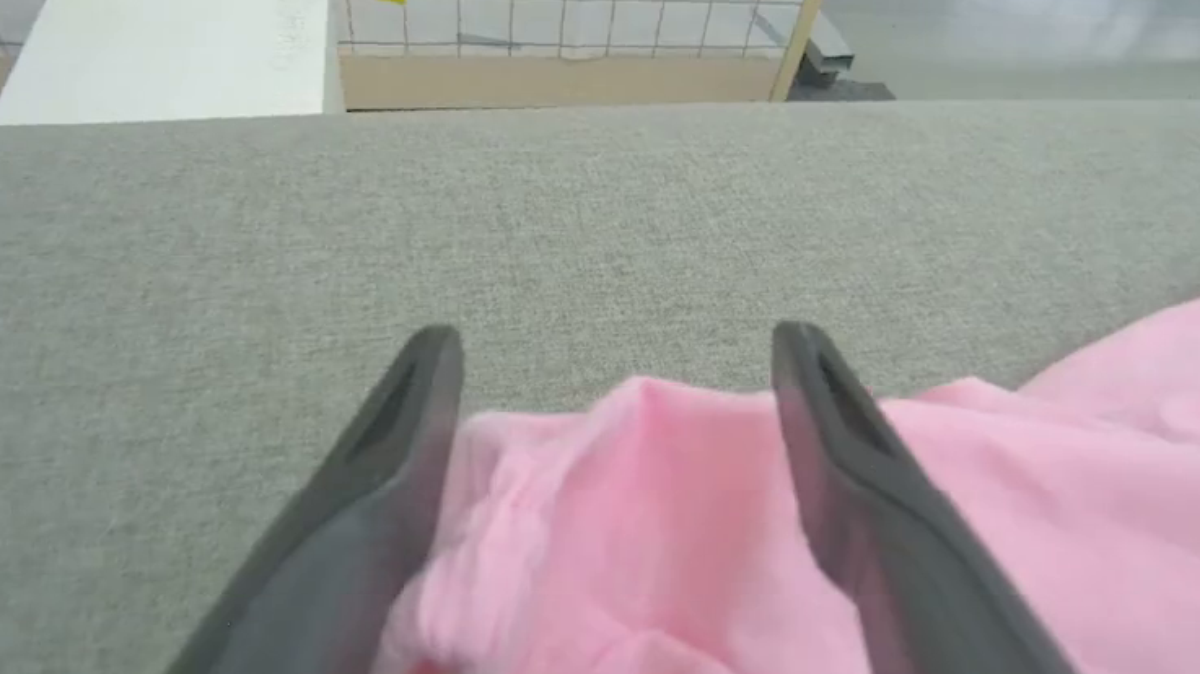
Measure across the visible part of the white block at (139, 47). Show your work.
True size ≈ 22.9 cm
Edges: (21, 51), (335, 43)
Size in the image = √((335 − 21)² + (51 − 43)²) = 314 px
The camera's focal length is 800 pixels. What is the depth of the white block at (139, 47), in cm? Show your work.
Distance = focal length × true size ÷ size in the image = 800 × 22.9 ÷ 314 = 58.3 cm
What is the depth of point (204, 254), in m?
0.209
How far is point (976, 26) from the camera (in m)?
1.086
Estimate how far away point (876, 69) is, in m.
0.991
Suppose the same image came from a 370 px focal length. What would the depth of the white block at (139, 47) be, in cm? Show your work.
Distance = focal length × true size ÷ size in the image = 370 × 22.9 ÷ 314 = 27.0 cm
